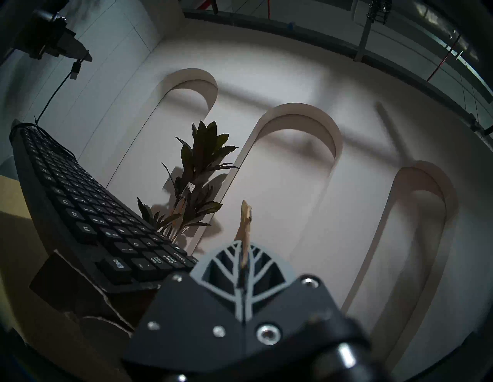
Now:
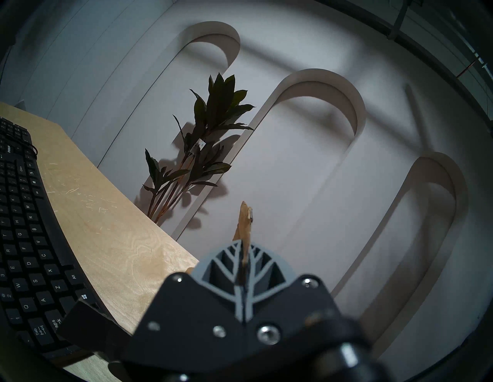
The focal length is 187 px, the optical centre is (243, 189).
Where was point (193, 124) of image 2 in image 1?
[181, 168]
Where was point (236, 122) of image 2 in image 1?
[221, 162]
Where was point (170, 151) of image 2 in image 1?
[162, 196]
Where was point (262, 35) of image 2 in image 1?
[236, 78]
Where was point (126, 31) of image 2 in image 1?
[108, 83]
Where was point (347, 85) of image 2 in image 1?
[320, 113]
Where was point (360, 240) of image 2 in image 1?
[357, 259]
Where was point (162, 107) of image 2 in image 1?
[150, 154]
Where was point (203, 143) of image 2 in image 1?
[193, 186]
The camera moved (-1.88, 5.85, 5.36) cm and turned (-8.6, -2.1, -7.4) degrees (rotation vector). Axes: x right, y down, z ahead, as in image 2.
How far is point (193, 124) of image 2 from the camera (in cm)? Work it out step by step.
Same point in image 1: (181, 168)
Lens distortion: small
Corrected for the turn = (181, 168) rotated by (8.6, 2.1, 7.4) degrees = (192, 132)
Shift in y = 132 - 124 = 8 px, too small to triangulate
Depth ≈ 163.1 cm
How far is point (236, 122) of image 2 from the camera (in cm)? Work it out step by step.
Same point in image 1: (221, 162)
Lens distortion: small
Corrected for the turn = (221, 162) rotated by (8.6, 2.1, 7.4) degrees = (233, 130)
Shift in y = 130 - 122 = 8 px, too small to triangulate
Depth ≈ 155.6 cm
